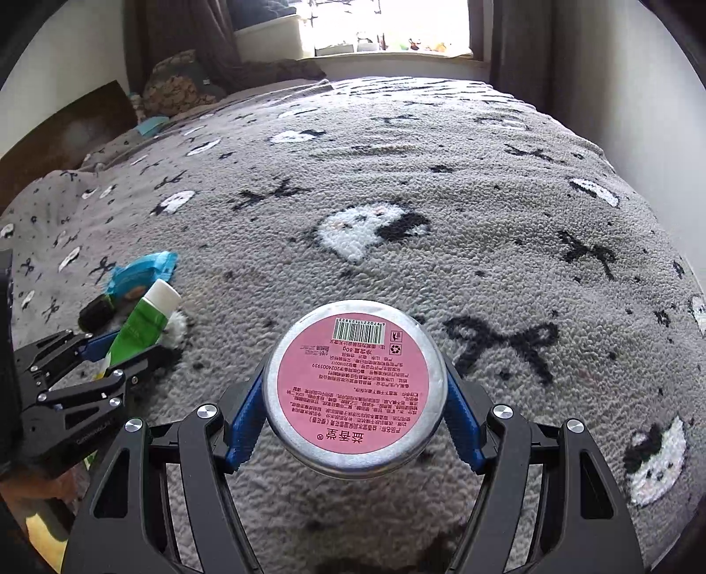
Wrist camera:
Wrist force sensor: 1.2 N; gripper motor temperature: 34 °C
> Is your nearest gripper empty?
No, it's holding something.
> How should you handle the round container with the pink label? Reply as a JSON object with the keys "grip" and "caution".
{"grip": "hold it by the rim on opposite sides", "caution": "squeeze gently so the thin metal doesn't dent and the lid stays on"}
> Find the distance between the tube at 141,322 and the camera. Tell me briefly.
About 155 millimeters from the camera.
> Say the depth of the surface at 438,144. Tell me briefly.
About 331 millimeters.
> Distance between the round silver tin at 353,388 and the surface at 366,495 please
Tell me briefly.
Best guess: 68 millimeters.
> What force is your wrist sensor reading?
1.2 N
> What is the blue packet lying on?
The blue packet is lying on the grey patterned blanket.
